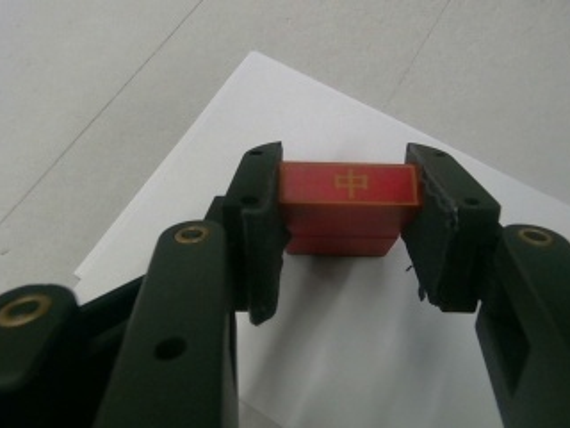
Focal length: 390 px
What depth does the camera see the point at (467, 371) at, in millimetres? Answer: about 111 mm
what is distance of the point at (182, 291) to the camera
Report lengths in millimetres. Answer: about 64 mm
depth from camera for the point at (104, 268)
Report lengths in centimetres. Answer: about 12.9 cm
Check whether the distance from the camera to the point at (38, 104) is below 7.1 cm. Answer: nope
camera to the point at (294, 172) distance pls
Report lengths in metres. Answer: about 0.097 m
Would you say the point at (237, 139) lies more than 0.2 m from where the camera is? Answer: nope
